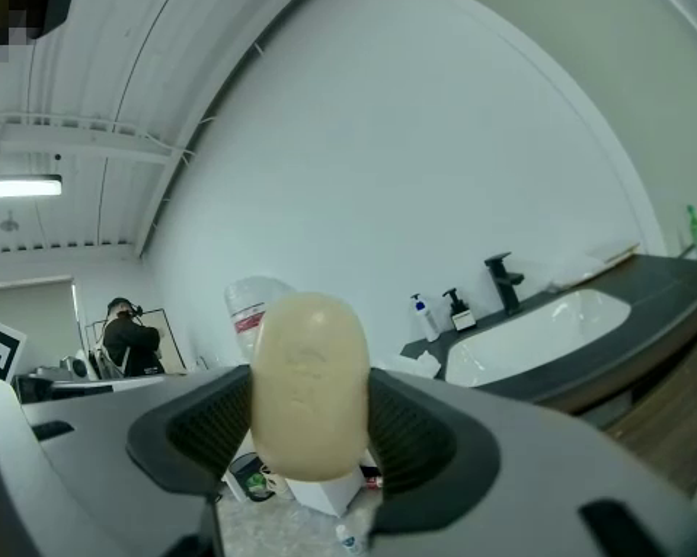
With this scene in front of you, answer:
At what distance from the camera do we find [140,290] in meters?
2.168

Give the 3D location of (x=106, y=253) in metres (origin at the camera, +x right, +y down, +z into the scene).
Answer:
(-3.296, -0.298, 1.908)

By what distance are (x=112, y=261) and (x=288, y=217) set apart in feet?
10.020

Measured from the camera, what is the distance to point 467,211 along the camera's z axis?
71.1 cm

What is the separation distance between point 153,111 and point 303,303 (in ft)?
7.052

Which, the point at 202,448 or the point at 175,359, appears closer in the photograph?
the point at 202,448

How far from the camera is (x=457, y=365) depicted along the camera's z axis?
1.857 feet

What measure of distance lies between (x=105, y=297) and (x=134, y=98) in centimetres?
247.0

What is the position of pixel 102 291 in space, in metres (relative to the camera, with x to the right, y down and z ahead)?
(-3.122, 0.232, 1.759)

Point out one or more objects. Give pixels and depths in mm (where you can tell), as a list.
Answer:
- white basin [555, 322]
- black tap [501, 282]: 640 mm

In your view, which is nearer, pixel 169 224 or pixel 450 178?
pixel 450 178

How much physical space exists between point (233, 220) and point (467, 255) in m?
1.317

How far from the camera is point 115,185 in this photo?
1.331 meters

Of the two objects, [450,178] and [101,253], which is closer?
[450,178]

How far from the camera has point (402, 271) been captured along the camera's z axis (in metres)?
0.849

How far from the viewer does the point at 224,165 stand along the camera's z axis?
4.121 ft

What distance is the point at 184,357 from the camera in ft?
6.771

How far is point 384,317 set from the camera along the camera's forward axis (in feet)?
2.980
